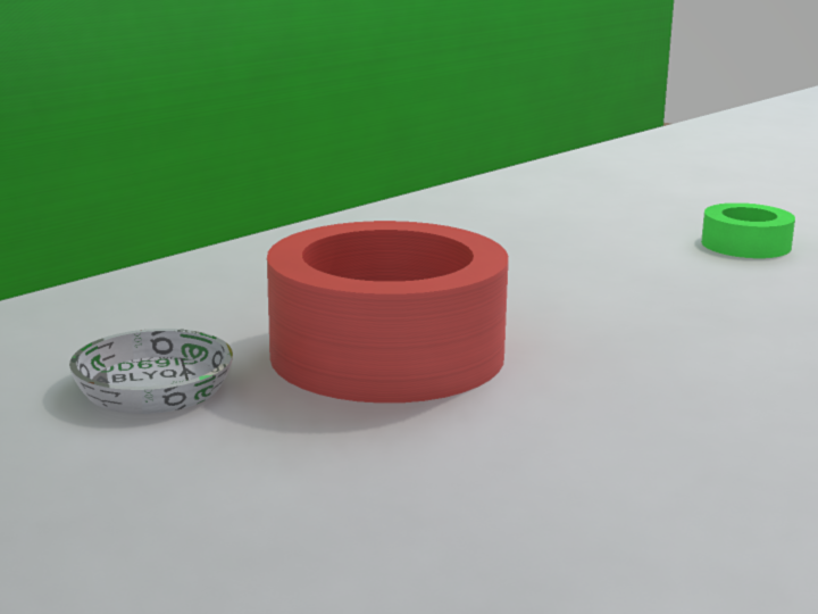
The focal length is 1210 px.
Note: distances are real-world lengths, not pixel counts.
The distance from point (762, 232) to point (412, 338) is 11.2 inches.
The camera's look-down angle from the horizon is 20°.
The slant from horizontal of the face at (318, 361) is 90°.
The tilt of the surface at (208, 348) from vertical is 20°.
